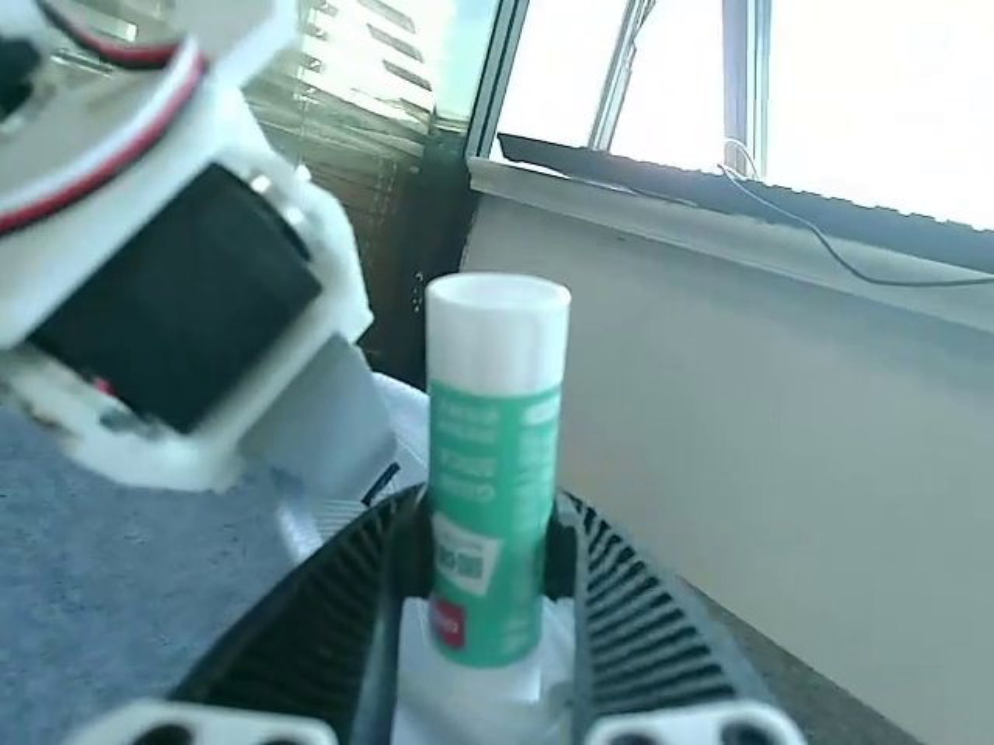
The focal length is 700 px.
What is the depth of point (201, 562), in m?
0.38
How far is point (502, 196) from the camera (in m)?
0.77
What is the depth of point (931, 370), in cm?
47.4
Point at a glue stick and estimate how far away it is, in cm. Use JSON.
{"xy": [499, 326], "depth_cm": 10.4}
